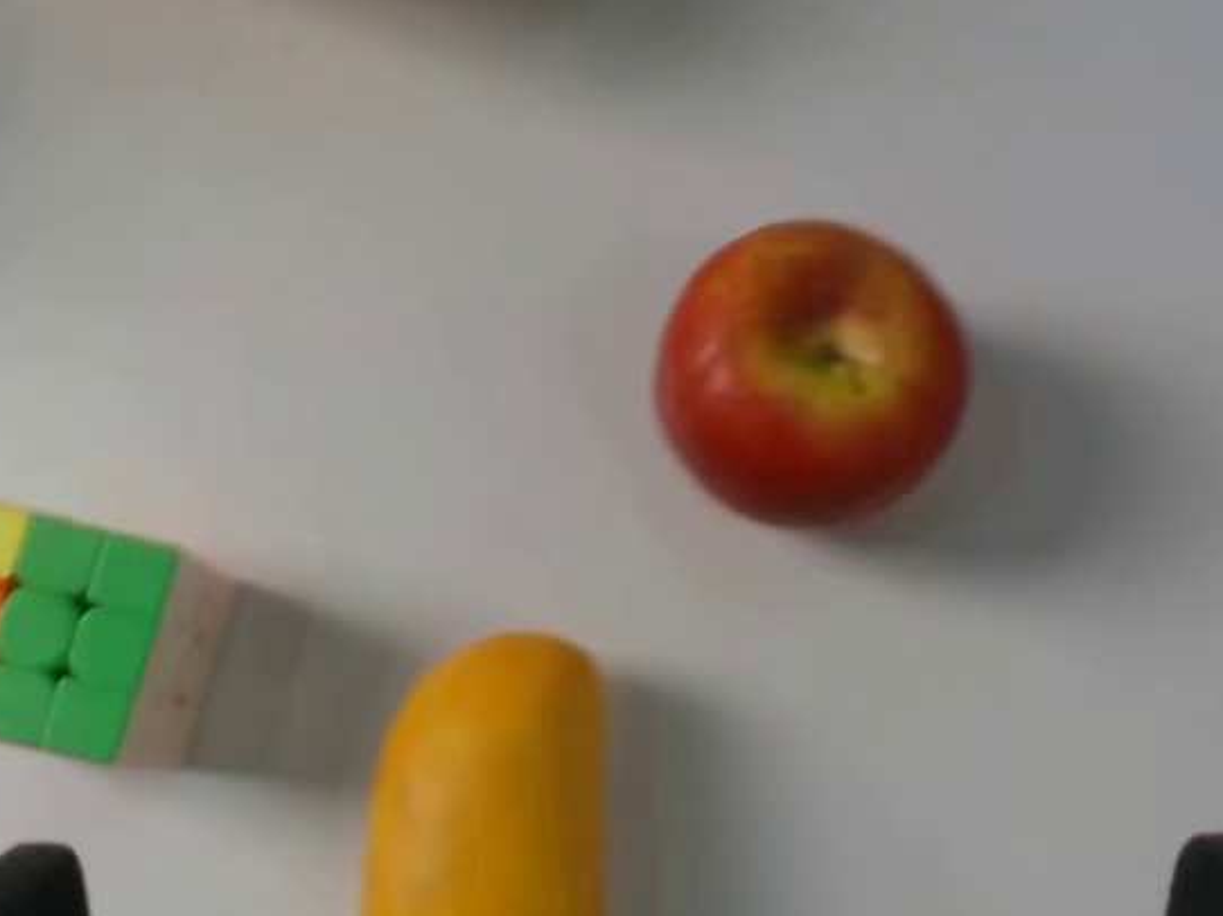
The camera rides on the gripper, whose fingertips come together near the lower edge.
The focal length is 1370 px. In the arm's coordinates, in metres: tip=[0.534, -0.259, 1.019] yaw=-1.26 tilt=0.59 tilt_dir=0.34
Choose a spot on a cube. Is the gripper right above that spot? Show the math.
Cube: pixel (68, 637)
Where the gripper would land: (573, 831)
Gap right in the image ≈ -0.125 m
Gap up in the image ≈ 0.048 m
Image right, in the arm's axes = (cos(yaw), sin(yaw)) = (cos(-1.26), sin(-1.26)) = (0.306, -0.952)
Image up, in the arm's axes = (-sin(yaw), cos(yaw)) = (0.952, 0.306)
Move = gap right × image right + gap up × image up = -0.125 × (0.306, -0.952) + 0.048 × (0.952, 0.306) = (0.007, 0.134) m
Goal = tip + move = (0.534, -0.259) + (0.007, 0.134) = (0.541, -0.125) m
Distance to move = √(0.007² + 0.134²) = 0.134 m
Lined up (within 0.02 m)? 0.134 ≥ 0.02, so no
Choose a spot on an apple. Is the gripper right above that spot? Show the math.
Apple: pixel (811, 359)
Where the gripper would land: (573, 831)
Gap right in the image ≈ 0.062 m
Gap up in the image ≈ 0.121 m
Image right, in the arm's axes = (cos(yaw), sin(yaw)) = (cos(-1.26), sin(-1.26)) = (0.306, -0.952)
Image up, in the arm's axes = (-sin(yaw), cos(yaw)) = (0.952, 0.306)
Move = gap right × image right + gap up × image up = 0.062 × (0.306, -0.952) + 0.121 × (0.952, 0.306) = (0.134, -0.022) m
Goal = tip + move = (0.534, -0.259) + (0.134, -0.022) = (0.668, -0.281) m
Distance to move = √(0.134² + (-0.022)²) = 0.136 m
Lined up (within 0.02 m)? 0.136 ≥ 0.02, so no
